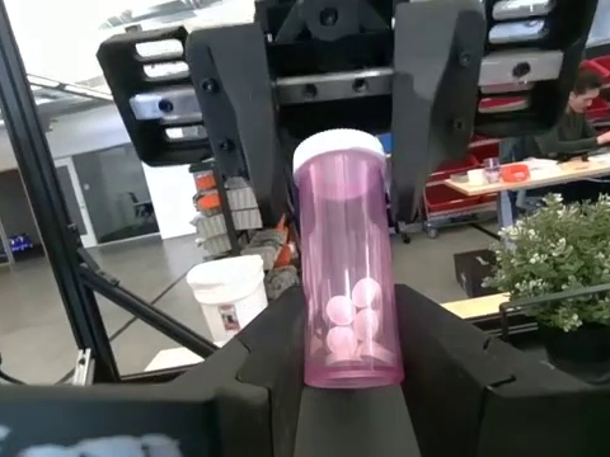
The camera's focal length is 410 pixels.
Q1. Out of the spot at column 200, row 226 and the spot at column 502, row 38, which one is the farther away?
A1. the spot at column 200, row 226

Q2. What depth would a depth sensor at the camera report for the spot at column 107, row 23? Report lengths in feet.
A2. about 12.6 ft

Q3. Where along the depth axis is the spot at column 85, row 160, counting from the camera? Report lengths in feet.
A3. about 15.5 ft

Q4. please estimate depth for the spot at column 519, row 203
Report lengths in feet.
A4. about 9.8 ft

